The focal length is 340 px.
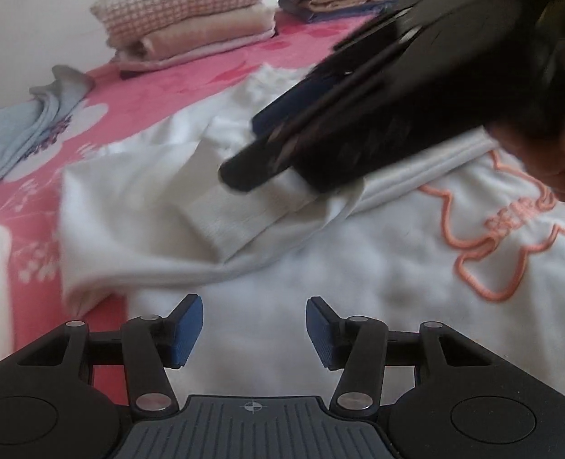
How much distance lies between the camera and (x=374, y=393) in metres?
0.066

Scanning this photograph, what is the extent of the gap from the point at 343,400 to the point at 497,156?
0.867 feet

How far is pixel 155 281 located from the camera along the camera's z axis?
20.1 centimetres

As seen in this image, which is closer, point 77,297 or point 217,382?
point 217,382

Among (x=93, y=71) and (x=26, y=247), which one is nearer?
(x=26, y=247)

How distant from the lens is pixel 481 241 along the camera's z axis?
0.644ft

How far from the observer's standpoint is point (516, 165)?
9.17 inches

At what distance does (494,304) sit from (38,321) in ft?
0.986

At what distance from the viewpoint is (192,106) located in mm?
358

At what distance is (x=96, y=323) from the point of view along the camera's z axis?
192 mm

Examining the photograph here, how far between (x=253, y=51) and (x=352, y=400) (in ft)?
1.766

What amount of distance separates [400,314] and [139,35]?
54.3cm

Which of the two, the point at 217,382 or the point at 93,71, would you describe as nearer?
the point at 217,382

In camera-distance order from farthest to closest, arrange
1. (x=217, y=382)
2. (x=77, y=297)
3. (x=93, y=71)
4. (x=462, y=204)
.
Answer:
(x=93, y=71) → (x=462, y=204) → (x=77, y=297) → (x=217, y=382)

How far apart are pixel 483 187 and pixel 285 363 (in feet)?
0.621

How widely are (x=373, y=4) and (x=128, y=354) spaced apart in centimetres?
71.2

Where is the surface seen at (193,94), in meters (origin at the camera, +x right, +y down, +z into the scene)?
(-0.111, -0.174, 0.403)

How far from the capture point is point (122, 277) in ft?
0.634

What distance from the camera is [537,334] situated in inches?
5.78

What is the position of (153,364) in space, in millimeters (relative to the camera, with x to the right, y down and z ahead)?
(-31, 33, 74)

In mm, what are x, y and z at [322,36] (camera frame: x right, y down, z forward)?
(71, -316, 496)

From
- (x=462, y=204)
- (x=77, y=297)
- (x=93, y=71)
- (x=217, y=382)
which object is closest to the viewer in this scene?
(x=217, y=382)

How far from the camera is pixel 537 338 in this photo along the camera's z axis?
0.477ft
